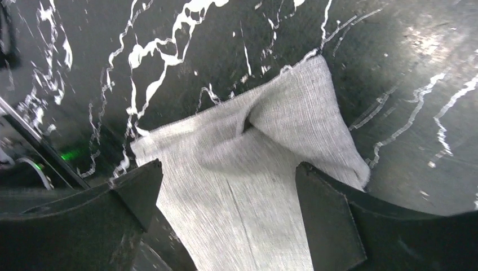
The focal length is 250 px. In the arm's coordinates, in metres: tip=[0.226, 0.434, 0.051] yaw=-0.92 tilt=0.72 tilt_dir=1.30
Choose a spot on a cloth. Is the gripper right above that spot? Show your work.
Cloth: at (231, 152)
Where the gripper would land: (241, 155)
Offset right in the image ≈ -0.008 m
Offset up in the image ≈ 0.001 m
Image right, in the arm's axes = (cos(yaw), sin(yaw)) = (cos(-0.92), sin(-0.92)) = (0.606, -0.796)
Image up, in the arm's axes = (-sin(yaw), cos(yaw)) = (0.796, 0.606)
Move = offset right * image right + offset up * image up = -0.008 * (0.606, -0.796) + 0.001 * (0.796, 0.606) = (-0.004, 0.007) m
Goal = tip + move = (0.226, 0.434) + (-0.004, 0.007) = (0.222, 0.441) m
Distance to move = sqrt((-0.004)^2 + 0.007^2) = 0.008 m
Lined up (within 0.02 m)? 0.008 < 0.02, so yes
